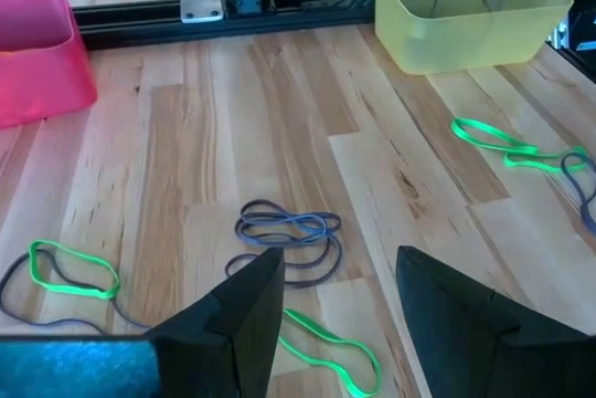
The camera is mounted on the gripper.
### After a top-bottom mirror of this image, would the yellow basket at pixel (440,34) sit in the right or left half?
right

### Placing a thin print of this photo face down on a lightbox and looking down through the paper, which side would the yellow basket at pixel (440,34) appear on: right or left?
left

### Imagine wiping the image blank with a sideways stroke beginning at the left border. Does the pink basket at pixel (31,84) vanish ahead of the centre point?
yes

